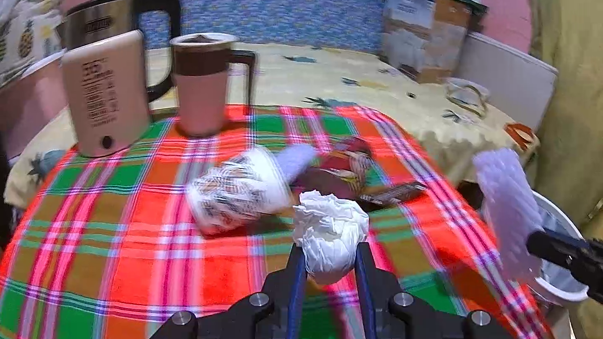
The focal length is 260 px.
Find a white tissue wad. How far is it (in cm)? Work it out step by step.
Position in the image: (329, 225)
Edges: (312, 278), (337, 198)
Span in the image = √((337 - 312)² + (278 - 198)²) = 84 px
Physical span ≈ 4.2 cm
Distance = focal length · physical span / span in the image = 260 · 4.2 / 84 = 13.0 cm
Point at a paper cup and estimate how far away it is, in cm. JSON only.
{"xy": [248, 187], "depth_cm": 19.7}
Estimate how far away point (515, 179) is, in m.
0.14
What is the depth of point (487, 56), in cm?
111.0
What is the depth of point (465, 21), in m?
1.07
